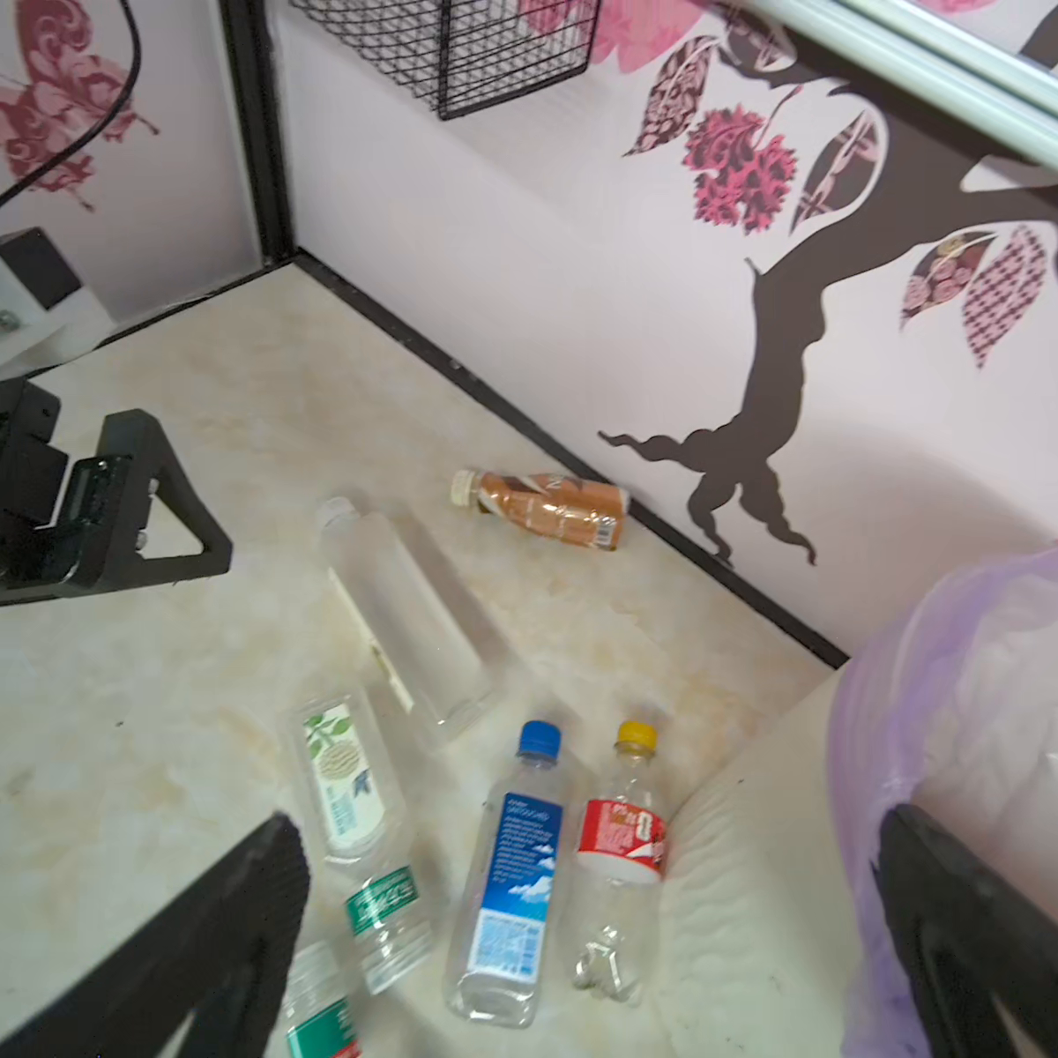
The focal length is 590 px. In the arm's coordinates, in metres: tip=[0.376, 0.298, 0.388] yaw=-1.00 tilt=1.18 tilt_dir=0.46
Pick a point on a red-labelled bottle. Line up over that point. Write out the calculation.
Red-labelled bottle: pixel (618, 838)
Where the gripper would land: (428, 985)
Gap right in the image ≈ 0.106 m
Gap up in the image ≈ 0.069 m
Image right, in the arm's axes = (cos(yaw), sin(yaw)) = (cos(-1.00), sin(-1.00)) = (0.540, -0.841)
Image up, in the arm's axes = (-sin(yaw), cos(yaw)) = (0.841, 0.540)
Move = gap right × image right + gap up × image up = 0.106 × (0.540, -0.841) + 0.069 × (0.841, 0.540) = (0.115, -0.052) m
Goal = tip + move = (0.376, 0.298) + (0.115, -0.052) = (0.491, 0.246) m
Length of the move = √(0.115² + (-0.052)²) = 0.126 m
Lined up to begin with (within 0.02 m)? 0.126 ≥ 0.02, so no
